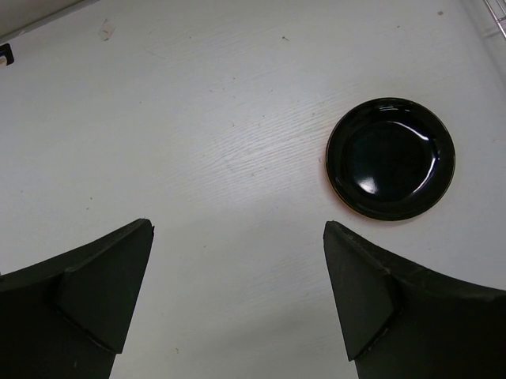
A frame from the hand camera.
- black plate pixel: (x=391, y=158)
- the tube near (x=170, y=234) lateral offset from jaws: Not in this picture.
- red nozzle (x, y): Red nozzle not found.
